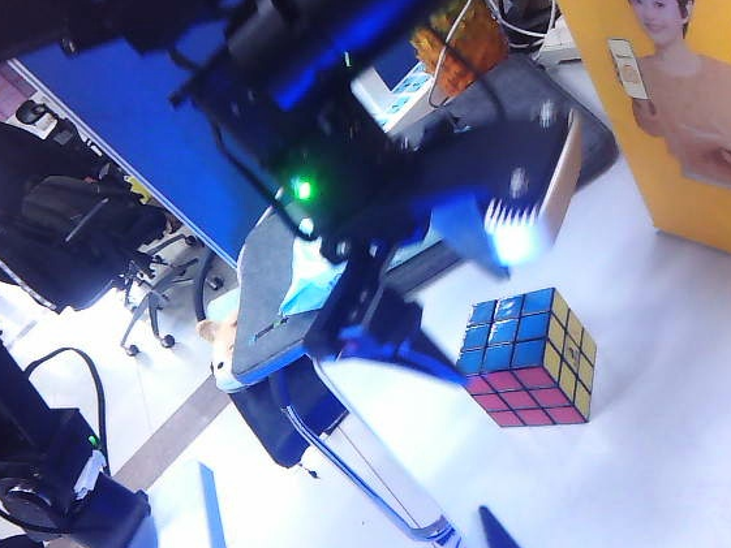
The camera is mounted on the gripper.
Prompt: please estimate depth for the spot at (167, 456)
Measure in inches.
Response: 93.0 inches

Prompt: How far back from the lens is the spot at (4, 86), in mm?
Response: 3964 millimeters

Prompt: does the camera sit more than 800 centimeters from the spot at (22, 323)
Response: no

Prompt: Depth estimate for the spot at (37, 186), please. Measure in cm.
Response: 279.0 centimeters

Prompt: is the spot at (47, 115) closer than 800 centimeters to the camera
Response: yes

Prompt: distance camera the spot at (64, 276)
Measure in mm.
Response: 2789 millimeters

